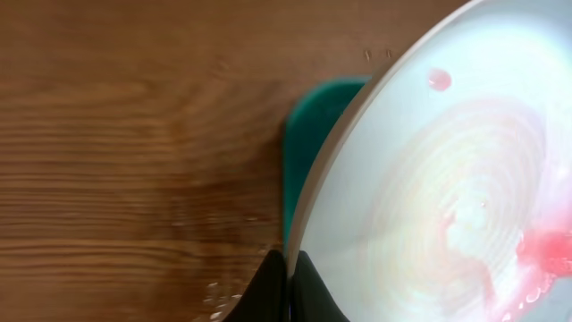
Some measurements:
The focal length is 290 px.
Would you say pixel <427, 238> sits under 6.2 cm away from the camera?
no

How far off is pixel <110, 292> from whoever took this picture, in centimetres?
23.0 cm

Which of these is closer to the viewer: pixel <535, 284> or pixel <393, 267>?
pixel <393, 267>

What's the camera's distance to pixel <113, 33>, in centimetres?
22.5 cm

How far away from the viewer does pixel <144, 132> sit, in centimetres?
22.6 cm

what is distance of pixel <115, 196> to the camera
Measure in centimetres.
22.8 cm

